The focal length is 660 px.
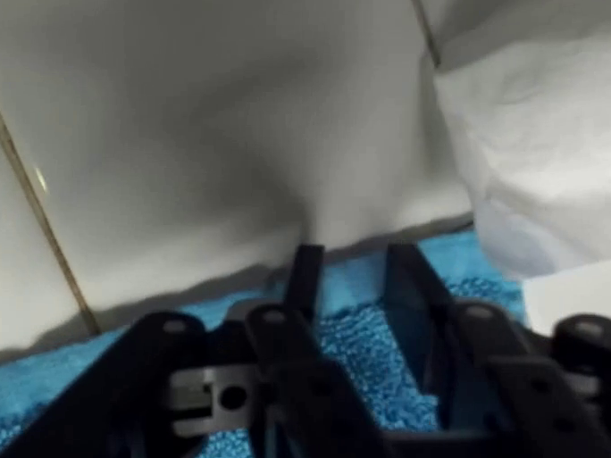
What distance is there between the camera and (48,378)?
0.506ft

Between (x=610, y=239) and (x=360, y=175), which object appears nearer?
(x=360, y=175)

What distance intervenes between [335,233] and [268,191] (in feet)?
0.07

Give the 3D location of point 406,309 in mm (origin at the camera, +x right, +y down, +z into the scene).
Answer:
(23, 18, 154)

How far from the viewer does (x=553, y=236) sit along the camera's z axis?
0.633ft

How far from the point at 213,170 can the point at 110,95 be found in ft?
0.10

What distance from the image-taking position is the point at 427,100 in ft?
0.59

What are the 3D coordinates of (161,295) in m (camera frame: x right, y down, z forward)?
(-0.036, 0.017, 0.163)

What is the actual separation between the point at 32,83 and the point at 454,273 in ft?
0.40

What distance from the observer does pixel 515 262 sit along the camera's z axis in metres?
0.19

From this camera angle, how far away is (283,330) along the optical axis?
0.12 metres

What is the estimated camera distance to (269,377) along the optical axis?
0.349 ft

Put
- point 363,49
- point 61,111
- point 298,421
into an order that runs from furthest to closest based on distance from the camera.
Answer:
point 363,49
point 61,111
point 298,421

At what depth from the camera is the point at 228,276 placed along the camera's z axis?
0.550 ft

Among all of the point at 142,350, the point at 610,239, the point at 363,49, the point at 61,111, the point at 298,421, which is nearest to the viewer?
the point at 298,421

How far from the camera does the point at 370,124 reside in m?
0.17

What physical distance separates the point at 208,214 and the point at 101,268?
0.03 meters

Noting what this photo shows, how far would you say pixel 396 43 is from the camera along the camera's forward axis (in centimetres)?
17.4

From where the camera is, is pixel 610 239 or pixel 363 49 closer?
pixel 363 49

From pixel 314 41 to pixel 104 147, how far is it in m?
0.06

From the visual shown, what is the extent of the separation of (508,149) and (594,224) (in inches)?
1.40

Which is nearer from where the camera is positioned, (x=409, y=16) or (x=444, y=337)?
(x=444, y=337)

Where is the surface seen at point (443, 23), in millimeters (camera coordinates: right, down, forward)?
(36, -55, 178)
